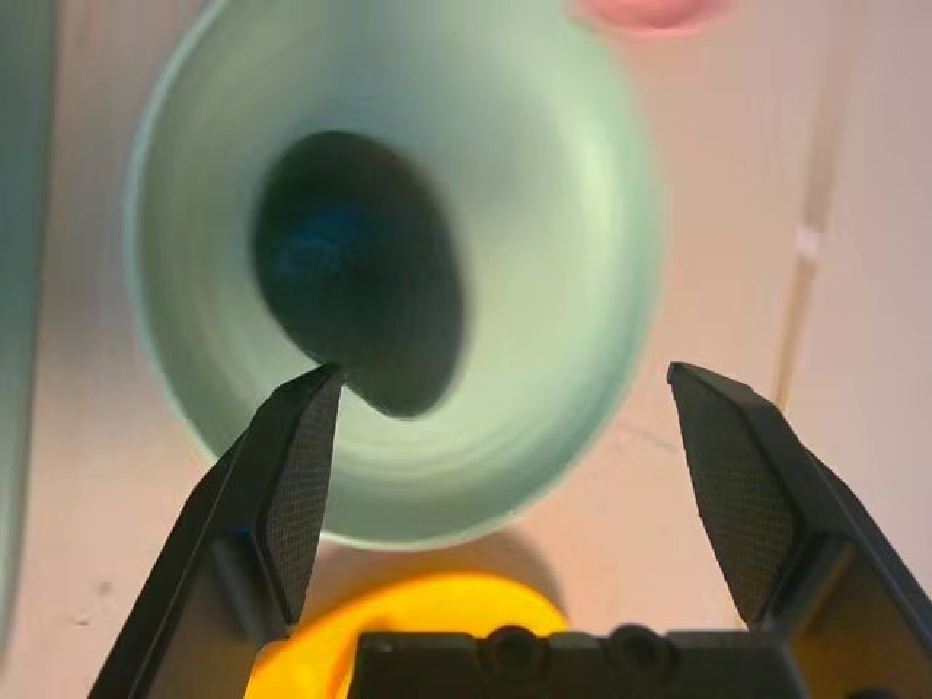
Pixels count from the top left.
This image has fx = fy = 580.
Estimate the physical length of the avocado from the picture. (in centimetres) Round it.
approx. 9 centimetres
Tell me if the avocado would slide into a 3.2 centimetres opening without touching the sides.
no
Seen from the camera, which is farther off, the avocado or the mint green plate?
the mint green plate
